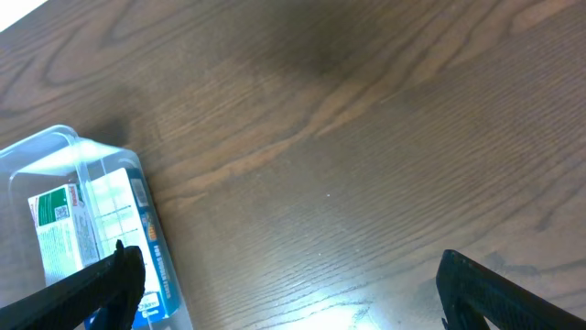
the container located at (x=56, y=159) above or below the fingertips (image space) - above
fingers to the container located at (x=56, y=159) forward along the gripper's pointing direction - 22.7 centimeters
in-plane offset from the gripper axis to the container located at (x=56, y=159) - left: 26.3 centimeters, then down: 6.0 centimeters
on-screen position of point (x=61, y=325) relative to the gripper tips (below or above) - below
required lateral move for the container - left
